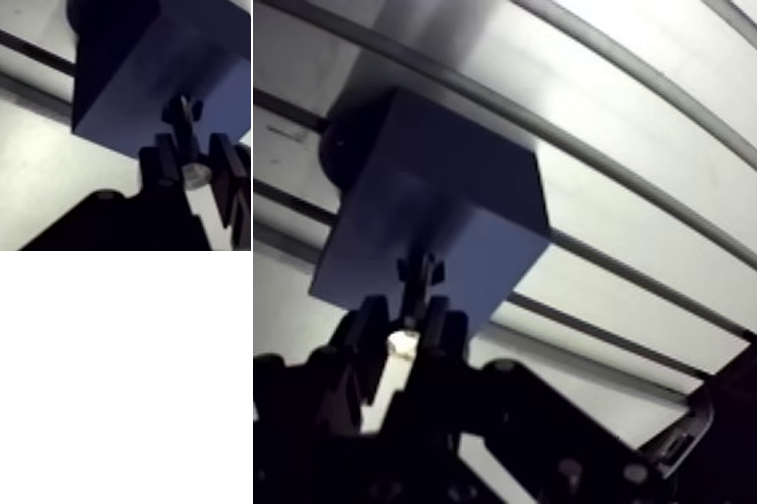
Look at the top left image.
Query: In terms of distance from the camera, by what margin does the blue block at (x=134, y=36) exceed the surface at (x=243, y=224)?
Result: approximately 1.6 in
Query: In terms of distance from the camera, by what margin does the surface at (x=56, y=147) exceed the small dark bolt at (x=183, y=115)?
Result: approximately 4.2 in
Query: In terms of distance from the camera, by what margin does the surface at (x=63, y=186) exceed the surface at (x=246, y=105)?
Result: approximately 4.8 in
